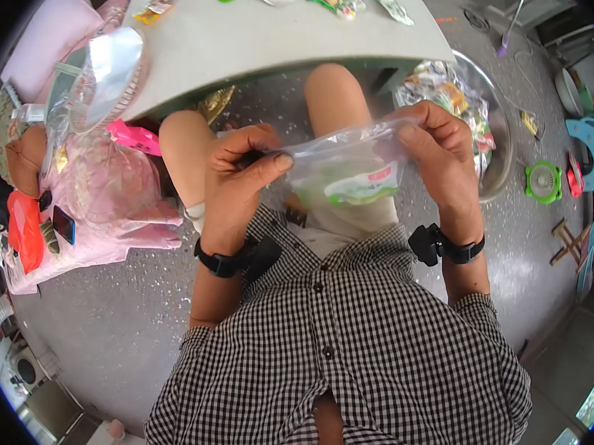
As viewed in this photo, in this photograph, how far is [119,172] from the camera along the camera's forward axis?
0.423 metres

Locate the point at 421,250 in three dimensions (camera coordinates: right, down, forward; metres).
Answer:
(0.153, 0.035, 0.249)

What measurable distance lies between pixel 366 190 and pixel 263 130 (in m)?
0.129

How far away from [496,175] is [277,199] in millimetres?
881

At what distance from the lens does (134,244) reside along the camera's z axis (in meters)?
0.494

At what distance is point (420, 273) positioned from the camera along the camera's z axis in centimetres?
84.0

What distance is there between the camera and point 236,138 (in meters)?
0.180

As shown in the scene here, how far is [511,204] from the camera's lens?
78.8cm

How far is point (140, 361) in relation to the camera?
87.3 centimetres

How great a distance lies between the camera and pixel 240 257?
0.278 meters

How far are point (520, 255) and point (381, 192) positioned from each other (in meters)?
1.320

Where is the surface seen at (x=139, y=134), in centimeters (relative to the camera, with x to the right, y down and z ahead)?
(-33.5, -18.5, 36.8)

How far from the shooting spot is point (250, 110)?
76.2 centimetres

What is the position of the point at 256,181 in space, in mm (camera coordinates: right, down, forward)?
(-33, -33, 181)

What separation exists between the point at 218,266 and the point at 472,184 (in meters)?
0.287

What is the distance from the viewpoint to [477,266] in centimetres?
22.8

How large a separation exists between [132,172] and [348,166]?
52.9 centimetres
